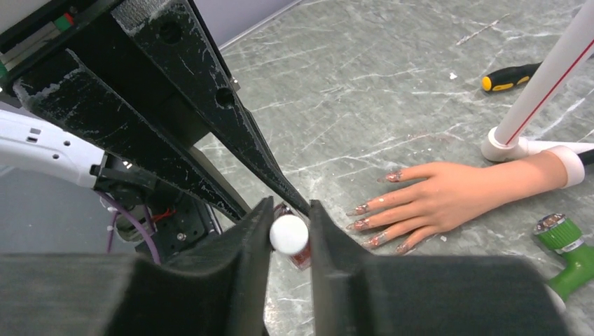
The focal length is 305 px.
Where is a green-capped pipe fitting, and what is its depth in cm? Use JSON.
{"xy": [560, 237], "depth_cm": 33.1}
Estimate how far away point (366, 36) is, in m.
0.552
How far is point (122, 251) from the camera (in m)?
0.480
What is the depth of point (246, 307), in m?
0.075
